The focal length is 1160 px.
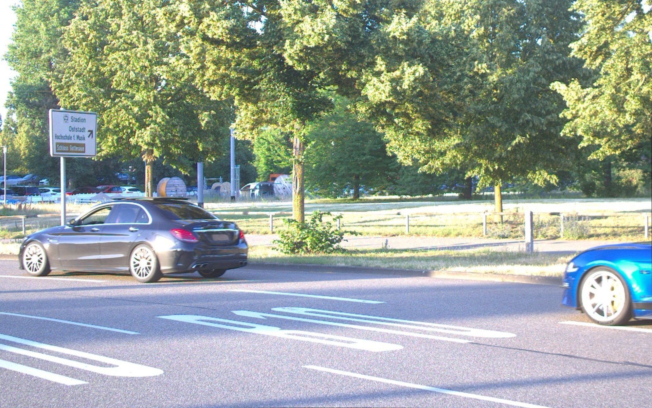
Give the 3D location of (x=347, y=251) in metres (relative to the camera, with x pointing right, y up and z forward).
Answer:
(0.51, -1.13, 25.53)

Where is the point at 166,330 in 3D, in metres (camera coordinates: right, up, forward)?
(-1.69, -1.40, 12.54)

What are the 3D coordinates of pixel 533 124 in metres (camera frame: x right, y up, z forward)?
(5.47, 1.93, 30.31)

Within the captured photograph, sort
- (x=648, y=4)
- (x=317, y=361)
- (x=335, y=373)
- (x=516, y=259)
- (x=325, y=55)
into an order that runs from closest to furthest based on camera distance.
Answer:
(x=335, y=373) → (x=317, y=361) → (x=648, y=4) → (x=516, y=259) → (x=325, y=55)

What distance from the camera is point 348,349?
36.1 feet

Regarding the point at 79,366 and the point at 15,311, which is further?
the point at 15,311

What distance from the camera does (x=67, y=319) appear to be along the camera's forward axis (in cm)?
1343

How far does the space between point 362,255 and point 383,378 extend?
1533cm

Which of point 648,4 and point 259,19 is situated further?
point 259,19

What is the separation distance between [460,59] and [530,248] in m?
4.40

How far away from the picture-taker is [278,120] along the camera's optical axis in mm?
27998

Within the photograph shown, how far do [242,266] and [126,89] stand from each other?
72.3ft

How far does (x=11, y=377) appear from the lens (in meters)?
9.23

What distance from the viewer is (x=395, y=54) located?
24.8 m

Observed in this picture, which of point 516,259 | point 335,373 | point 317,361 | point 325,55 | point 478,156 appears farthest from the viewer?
point 478,156

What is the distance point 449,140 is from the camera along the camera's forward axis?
31.9 m

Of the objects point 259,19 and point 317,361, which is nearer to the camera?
point 317,361

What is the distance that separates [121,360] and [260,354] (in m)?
1.29

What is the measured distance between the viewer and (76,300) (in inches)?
623

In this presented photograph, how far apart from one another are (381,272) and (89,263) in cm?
528

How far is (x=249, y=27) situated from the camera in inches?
946

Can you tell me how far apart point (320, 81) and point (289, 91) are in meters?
0.75

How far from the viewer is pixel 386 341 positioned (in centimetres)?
1168
